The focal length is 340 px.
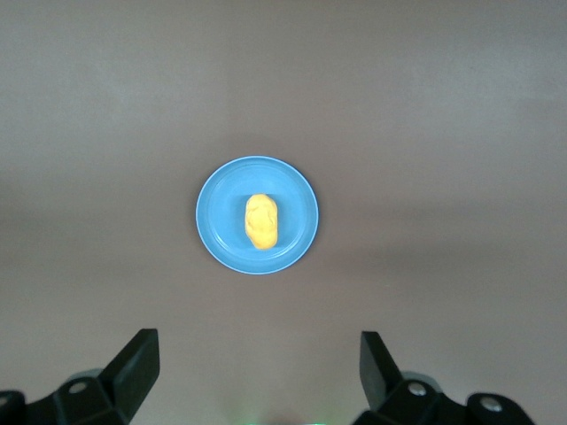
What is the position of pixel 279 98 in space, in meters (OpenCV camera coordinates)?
(-0.010, -0.181, 0.537)

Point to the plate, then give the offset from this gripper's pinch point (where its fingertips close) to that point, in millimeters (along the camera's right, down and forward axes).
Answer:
(217,213), offset (-103, -60, 408)

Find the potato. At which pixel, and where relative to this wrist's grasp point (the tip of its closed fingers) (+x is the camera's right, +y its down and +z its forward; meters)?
(261, 222), offset (-0.026, -0.046, 0.362)

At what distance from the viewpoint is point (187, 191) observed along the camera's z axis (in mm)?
567

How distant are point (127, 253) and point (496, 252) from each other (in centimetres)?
63.9

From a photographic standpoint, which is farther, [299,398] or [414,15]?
[299,398]

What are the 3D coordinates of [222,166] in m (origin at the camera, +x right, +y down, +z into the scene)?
(-0.099, -0.076, 0.542)

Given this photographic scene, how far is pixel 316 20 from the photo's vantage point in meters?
0.51

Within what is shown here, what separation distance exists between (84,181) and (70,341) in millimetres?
299

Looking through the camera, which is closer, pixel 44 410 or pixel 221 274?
pixel 44 410

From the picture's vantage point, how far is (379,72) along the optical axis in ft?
1.74

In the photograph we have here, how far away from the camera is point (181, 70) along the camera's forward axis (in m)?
0.53

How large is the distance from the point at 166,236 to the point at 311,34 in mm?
400

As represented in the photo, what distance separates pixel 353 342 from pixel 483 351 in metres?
0.24

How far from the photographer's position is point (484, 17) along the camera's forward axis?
516 millimetres

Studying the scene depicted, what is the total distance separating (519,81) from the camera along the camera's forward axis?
536mm

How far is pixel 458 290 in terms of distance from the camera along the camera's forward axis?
605 millimetres

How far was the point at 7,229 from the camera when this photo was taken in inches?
22.58

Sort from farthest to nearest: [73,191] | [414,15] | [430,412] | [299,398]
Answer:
[299,398] > [73,191] > [414,15] > [430,412]
